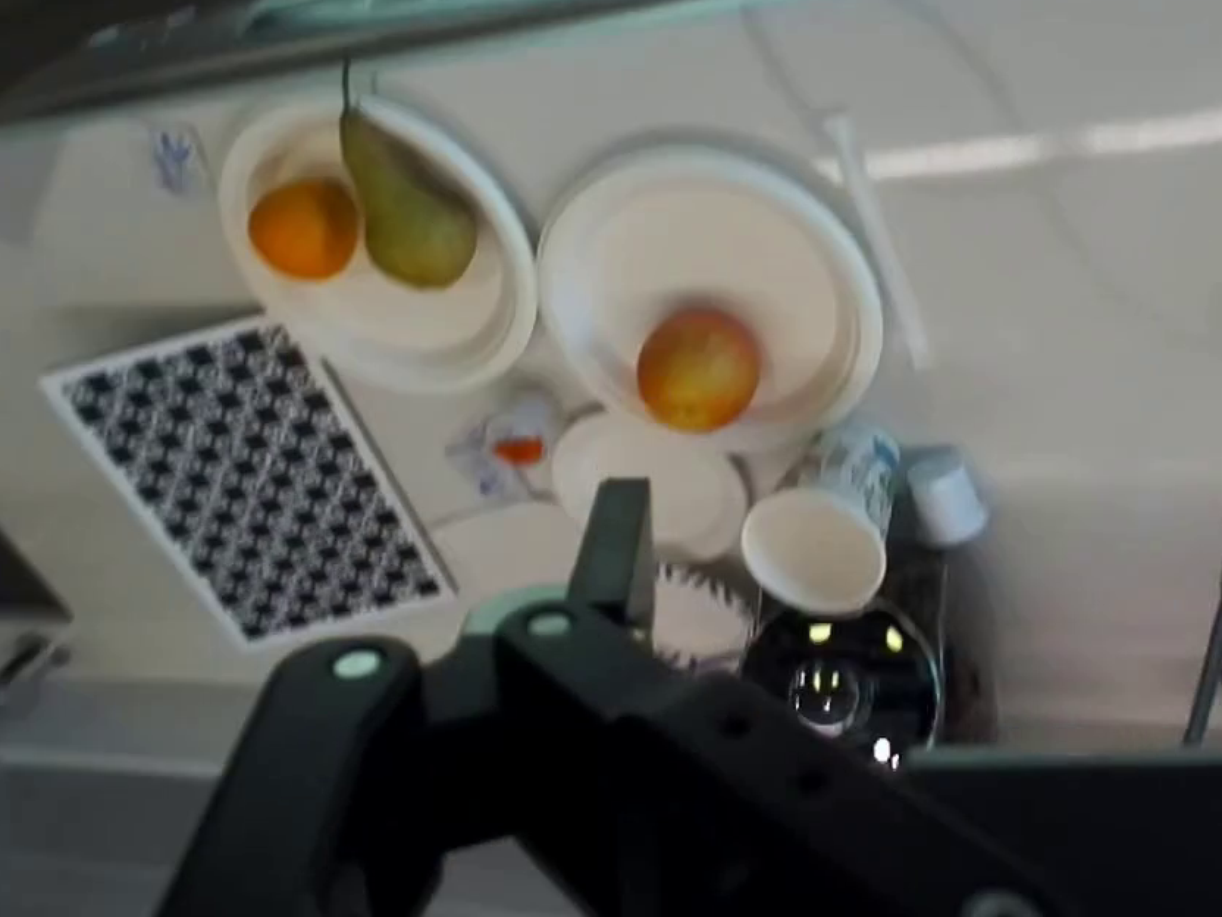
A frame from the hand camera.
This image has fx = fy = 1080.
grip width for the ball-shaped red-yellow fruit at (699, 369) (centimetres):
8.2
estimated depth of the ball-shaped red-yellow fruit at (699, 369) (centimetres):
66.0
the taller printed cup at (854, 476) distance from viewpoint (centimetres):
65.0
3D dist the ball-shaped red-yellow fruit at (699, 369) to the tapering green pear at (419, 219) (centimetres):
20.2
